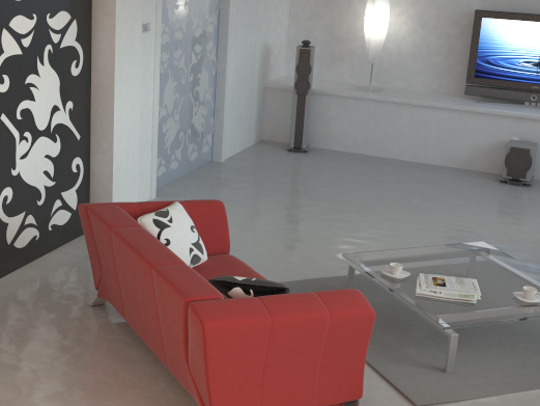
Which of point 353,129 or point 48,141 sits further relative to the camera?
point 353,129

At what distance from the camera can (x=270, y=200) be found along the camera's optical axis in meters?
8.15

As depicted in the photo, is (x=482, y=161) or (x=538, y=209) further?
(x=482, y=161)

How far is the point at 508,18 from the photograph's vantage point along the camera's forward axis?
31.1 ft

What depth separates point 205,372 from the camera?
4.11 m

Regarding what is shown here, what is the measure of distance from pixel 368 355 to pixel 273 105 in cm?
528

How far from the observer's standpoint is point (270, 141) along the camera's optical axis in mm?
10305

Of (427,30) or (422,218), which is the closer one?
(422,218)

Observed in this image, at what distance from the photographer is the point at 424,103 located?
9593mm

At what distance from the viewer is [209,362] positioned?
408cm

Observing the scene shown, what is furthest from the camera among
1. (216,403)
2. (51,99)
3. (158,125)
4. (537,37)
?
(537,37)

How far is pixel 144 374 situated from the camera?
4.93m

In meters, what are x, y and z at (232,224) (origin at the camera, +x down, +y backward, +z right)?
(0.18, -7.45, -0.30)

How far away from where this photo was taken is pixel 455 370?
5.27 meters

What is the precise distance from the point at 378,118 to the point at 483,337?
447 cm

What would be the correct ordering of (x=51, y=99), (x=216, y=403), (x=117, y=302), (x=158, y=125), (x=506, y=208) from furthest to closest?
(x=506, y=208)
(x=158, y=125)
(x=51, y=99)
(x=117, y=302)
(x=216, y=403)

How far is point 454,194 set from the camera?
873 cm

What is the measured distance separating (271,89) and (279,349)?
6.25 metres

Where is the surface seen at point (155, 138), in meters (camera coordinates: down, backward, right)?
(-0.55, -7.83, -0.98)

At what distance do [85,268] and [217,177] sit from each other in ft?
8.78

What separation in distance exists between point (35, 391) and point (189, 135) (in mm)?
4399

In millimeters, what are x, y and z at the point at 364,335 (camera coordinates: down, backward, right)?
(632, -4465, 444)

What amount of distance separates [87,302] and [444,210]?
369 cm
